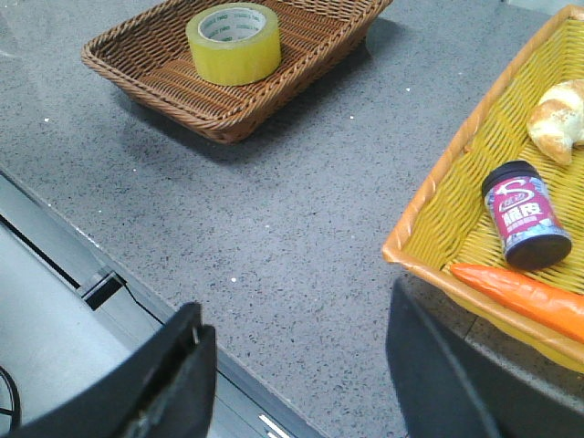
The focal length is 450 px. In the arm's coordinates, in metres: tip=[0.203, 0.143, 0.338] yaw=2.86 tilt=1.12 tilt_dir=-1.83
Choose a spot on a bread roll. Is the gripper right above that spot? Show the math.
Bread roll: pixel (557, 120)
Where the gripper would land: below the image
Offset right in the image ~ 0.235 m
Offset up in the image ~ 0.289 m
Image right, in the arm's axes = (cos(yaw), sin(yaw)) = (cos(2.86), sin(2.86)) = (-0.961, 0.278)
Image up, in the arm's axes = (-sin(yaw), cos(yaw)) = (-0.278, -0.961)
Move = offset right * image right + offset up * image up = 0.235 * (-0.961, 0.278) + 0.289 * (-0.278, -0.961) = (-0.306, -0.212) m
New position = tip + move = (0.203, 0.143) + (-0.306, -0.212) = (-0.103, -0.069) m
Distance to move = sqrt((-0.306)**2 + (-0.212)**2) = 0.372 m
Lined up (within 0.02 m)? 0.372 >= 0.02, so no
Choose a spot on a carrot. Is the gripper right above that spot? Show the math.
Carrot: pixel (557, 307)
Where the gripper would land: below the image
Offset right in the image ~ 0.168 m
Offset up in the image ~ 0.105 m
Image right, in the arm's axes = (cos(yaw), sin(yaw)) = (cos(2.86), sin(2.86)) = (-0.961, 0.278)
Image up, in the arm's axes = (-sin(yaw), cos(yaw)) = (-0.278, -0.961)
Move = offset right * image right + offset up * image up = 0.168 * (-0.961, 0.278) + 0.105 * (-0.278, -0.961) = (-0.191, -0.054) m
New position = tip + move = (0.203, 0.143) + (-0.191, -0.054) = (0.012, 0.089) m
Distance to move = sqrt((-0.191)**2 + (-0.054)**2) = 0.198 m
Lined up (within 0.02 m)? 0.198 >= 0.02, so no
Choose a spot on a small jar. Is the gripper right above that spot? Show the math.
Small jar: pixel (536, 242)
Where the gripper would land: below the image
Offset right in the image ~ 0.168 m
Offset up in the image ~ 0.154 m
Image right, in the arm's axes = (cos(yaw), sin(yaw)) = (cos(2.86), sin(2.86)) = (-0.961, 0.278)
Image up, in the arm's axes = (-sin(yaw), cos(yaw)) = (-0.278, -0.961)
Move = offset right * image right + offset up * image up = 0.168 * (-0.961, 0.278) + 0.154 * (-0.278, -0.961) = (-0.204, -0.101) m
New position = tip + move = (0.203, 0.143) + (-0.204, -0.101) = (-0.001, 0.042) m
Distance to move = sqrt((-0.204)**2 + (-0.101)**2) = 0.228 m
Lined up (within 0.02 m)? 0.228 >= 0.02, so no
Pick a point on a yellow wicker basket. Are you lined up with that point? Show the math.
Yellow wicker basket: pixel (444, 228)
Where the gripper would land: below the image
Offset right in the image ~ 0.111 m
Offset up in the image ~ 0.181 m
Image right, in the arm's axes = (cos(yaw), sin(yaw)) = (cos(2.86), sin(2.86)) = (-0.961, 0.278)
Image up, in the arm's axes = (-sin(yaw), cos(yaw)) = (-0.278, -0.961)
Move = offset right * image right + offset up * image up = 0.111 * (-0.961, 0.278) + 0.181 * (-0.278, -0.961) = (-0.157, -0.143) m
New position = tip + move = (0.203, 0.143) + (-0.157, -0.143) = (0.046, 0.000) m
Distance to move = sqrt((-0.157)**2 + (-0.143)**2) = 0.212 m
Lined up (within 0.02 m)? 0.212 >= 0.02, so no
